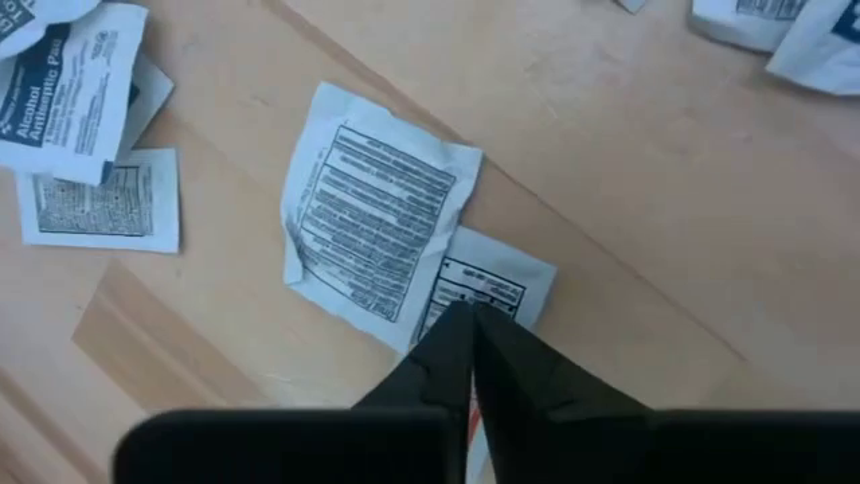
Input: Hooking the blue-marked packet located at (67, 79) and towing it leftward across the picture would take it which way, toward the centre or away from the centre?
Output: away from the centre
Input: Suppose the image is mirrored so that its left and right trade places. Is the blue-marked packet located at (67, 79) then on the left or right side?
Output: right
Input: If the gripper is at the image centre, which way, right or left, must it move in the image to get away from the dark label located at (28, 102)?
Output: right
